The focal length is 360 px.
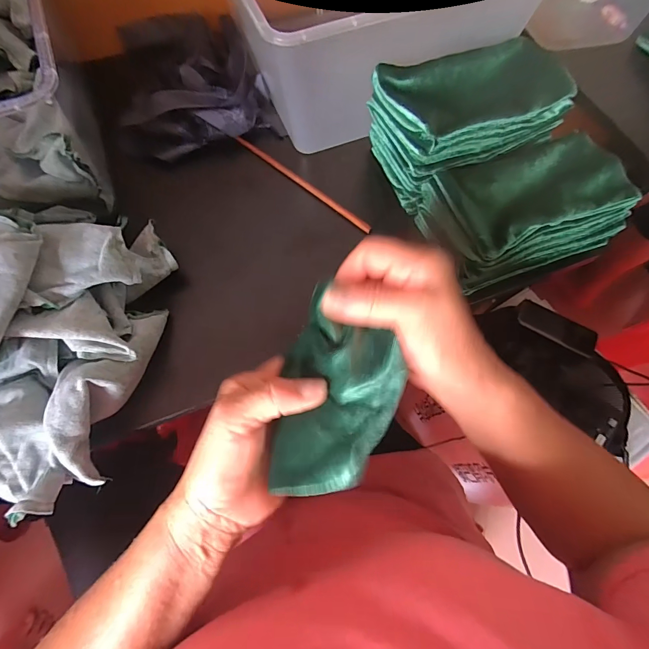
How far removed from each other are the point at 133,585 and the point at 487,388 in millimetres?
254

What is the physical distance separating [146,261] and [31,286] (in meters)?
0.088

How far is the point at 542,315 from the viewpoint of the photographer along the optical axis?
0.608 meters

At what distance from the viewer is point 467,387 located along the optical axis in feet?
0.774

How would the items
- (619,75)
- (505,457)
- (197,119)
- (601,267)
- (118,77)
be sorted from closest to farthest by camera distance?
(505,457)
(197,119)
(118,77)
(619,75)
(601,267)

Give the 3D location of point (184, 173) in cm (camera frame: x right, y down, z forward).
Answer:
(-15.7, -16.9, 41.0)

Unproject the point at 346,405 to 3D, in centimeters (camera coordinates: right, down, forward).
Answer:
(1.4, 5.1, 23.0)

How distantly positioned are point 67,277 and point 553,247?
1.398ft

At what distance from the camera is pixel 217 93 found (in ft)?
1.336

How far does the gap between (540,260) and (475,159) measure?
0.380ft

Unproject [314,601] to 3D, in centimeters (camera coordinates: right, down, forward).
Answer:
(-0.6, 16.8, 22.1)

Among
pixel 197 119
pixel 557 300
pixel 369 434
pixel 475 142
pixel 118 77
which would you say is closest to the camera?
pixel 369 434

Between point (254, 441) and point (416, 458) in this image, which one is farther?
point (416, 458)

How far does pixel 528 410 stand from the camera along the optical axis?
24.8 cm

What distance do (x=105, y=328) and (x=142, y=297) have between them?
6.2cm

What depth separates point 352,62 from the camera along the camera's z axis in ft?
1.242

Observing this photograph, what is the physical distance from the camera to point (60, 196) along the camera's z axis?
338 millimetres

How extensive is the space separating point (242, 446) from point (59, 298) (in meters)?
0.205

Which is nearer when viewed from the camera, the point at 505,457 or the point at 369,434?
the point at 369,434

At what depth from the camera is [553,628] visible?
181mm

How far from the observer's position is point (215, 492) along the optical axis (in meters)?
0.224

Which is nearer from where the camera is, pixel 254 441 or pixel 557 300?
pixel 254 441

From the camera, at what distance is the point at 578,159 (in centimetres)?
34.9
